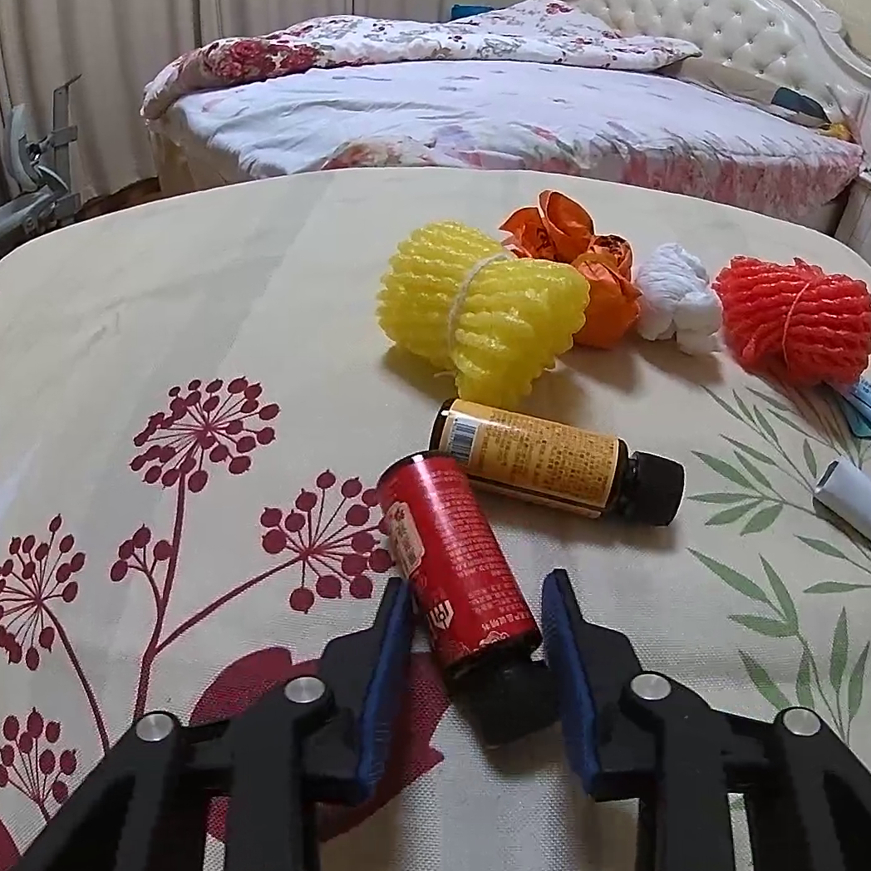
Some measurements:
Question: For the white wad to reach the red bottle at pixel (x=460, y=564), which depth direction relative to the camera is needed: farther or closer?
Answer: closer

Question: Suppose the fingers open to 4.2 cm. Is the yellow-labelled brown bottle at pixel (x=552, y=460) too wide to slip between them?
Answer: no

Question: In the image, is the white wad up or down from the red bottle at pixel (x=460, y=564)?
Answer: up

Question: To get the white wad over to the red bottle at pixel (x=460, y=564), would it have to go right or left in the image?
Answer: left

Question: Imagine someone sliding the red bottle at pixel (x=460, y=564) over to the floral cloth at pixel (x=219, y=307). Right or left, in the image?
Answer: left

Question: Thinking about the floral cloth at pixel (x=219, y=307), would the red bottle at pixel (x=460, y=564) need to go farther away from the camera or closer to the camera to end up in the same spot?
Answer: farther

